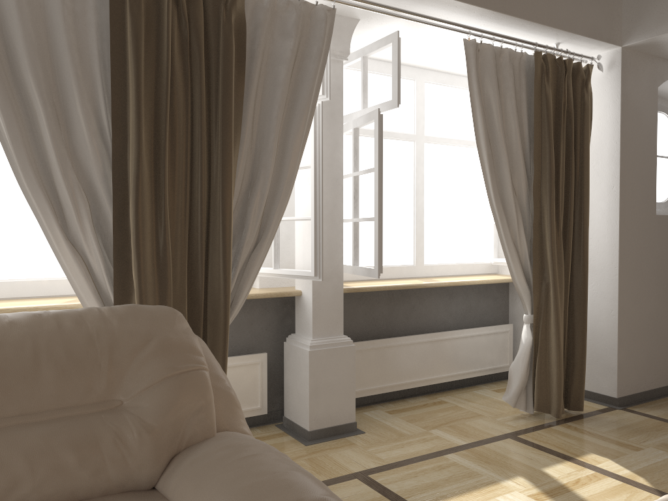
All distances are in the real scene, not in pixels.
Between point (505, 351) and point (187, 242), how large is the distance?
281cm

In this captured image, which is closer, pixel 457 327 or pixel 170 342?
pixel 170 342

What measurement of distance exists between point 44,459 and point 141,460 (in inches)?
9.0

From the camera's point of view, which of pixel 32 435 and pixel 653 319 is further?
pixel 653 319

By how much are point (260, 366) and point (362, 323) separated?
2.63ft

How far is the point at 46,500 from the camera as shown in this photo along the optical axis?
1391mm

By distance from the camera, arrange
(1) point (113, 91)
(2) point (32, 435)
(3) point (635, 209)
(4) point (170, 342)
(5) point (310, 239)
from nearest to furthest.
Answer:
(2) point (32, 435)
(4) point (170, 342)
(1) point (113, 91)
(5) point (310, 239)
(3) point (635, 209)

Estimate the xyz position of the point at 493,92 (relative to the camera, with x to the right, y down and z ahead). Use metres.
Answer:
(0.91, -0.91, 3.31)

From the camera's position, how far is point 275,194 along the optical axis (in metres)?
2.66

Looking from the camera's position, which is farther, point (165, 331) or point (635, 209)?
point (635, 209)

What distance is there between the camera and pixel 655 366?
394 cm

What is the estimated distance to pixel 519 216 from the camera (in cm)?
344

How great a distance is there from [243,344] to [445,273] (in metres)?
1.68

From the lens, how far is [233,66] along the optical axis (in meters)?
2.41

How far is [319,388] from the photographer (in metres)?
3.13

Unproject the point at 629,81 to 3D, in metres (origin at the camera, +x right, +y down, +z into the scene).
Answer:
(1.90, -1.08, 3.71)

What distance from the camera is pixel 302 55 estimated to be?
2.72 m

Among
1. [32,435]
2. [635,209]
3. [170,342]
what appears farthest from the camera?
[635,209]

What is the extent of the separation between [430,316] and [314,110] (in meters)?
1.90

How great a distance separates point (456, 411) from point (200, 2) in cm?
274

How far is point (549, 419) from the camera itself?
3.49 m

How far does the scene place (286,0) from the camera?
2.61 metres

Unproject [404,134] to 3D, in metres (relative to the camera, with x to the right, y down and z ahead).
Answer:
(0.50, -0.81, 4.05)
